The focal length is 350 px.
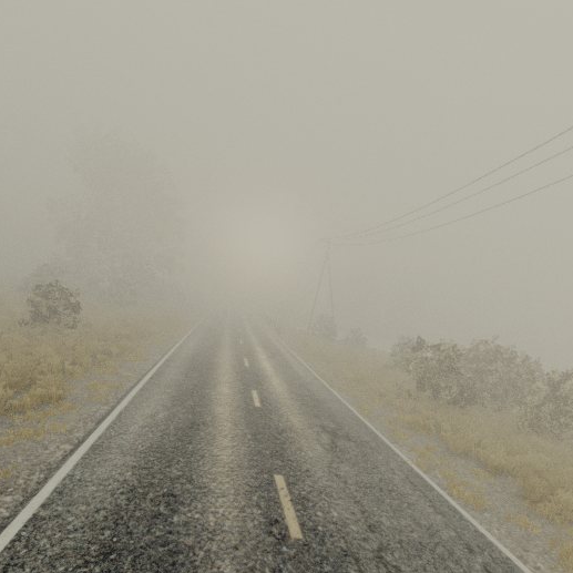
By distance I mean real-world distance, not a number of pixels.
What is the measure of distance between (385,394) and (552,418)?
644cm

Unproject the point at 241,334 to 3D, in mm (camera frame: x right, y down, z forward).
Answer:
(-3673, 4093, 28943)

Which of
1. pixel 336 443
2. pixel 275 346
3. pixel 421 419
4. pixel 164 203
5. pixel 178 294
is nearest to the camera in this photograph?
pixel 336 443

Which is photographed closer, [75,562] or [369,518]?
[75,562]

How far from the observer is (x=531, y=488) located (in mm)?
7812

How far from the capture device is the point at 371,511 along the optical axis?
5823 mm

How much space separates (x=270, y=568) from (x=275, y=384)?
31.8ft

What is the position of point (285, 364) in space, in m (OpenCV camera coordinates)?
(-0.03, 4.32, 18.96)

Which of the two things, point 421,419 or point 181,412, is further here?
point 421,419

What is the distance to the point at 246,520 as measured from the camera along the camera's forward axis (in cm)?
503

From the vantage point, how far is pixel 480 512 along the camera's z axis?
6.88m

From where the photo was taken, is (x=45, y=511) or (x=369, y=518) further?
(x=369, y=518)

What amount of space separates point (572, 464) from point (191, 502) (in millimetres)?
11677

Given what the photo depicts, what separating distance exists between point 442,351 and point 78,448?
48.0 feet

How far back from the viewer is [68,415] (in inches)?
329

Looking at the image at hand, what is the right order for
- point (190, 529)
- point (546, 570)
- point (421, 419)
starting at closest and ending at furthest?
point (190, 529) < point (546, 570) < point (421, 419)

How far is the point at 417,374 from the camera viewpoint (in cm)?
1573

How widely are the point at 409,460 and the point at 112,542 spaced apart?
23.0 ft

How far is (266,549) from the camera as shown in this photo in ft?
14.7

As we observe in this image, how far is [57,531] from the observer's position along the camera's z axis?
4356 millimetres

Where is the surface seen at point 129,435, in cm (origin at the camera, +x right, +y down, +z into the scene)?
(-331, 318, 739)
